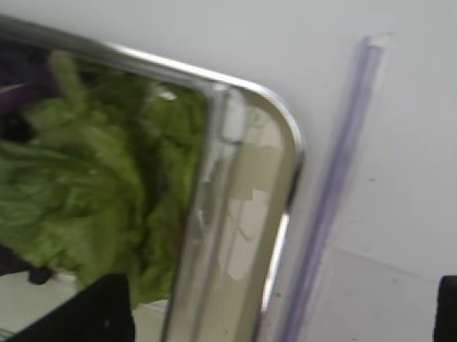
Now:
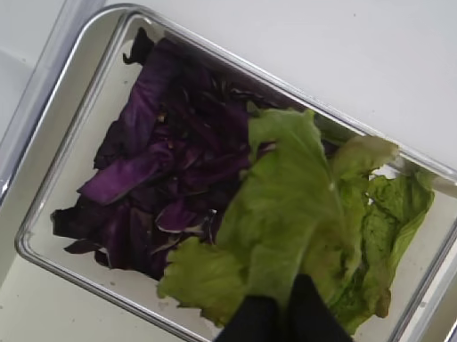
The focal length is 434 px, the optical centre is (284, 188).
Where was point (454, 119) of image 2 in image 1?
[233, 9]
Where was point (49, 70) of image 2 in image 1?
out of view
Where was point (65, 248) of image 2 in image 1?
out of view
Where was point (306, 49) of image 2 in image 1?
out of view
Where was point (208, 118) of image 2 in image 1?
out of view
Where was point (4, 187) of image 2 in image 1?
out of view
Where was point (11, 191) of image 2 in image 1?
out of view
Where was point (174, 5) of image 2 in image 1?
out of view
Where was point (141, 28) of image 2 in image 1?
out of view
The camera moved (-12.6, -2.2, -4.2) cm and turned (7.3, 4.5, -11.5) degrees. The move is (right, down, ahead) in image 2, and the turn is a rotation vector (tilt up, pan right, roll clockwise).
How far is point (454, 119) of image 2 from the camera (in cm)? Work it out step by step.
In image 1: (233, 9)
Lens distortion: small
Without the rotation = (233, 9) rotated by (-7.3, -4.5, 11.5) degrees = (232, 60)
Disparity in x = 232 - 454 = -222 px
Pixels from centre = 232 - 284 = -52 px
Depth = (focal length × move right - pixels from centre × move ahead) / disparity = (434 × (-12.6) - (-52) × (-4.2)) / (-222) = (-5468.4 - 218.4) / (-222) = -5686.8 / (-222) = 25.6 cm
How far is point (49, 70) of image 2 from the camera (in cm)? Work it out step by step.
In image 1: out of view, so can't triangulate
Estimated depth ≈ 25.6 cm
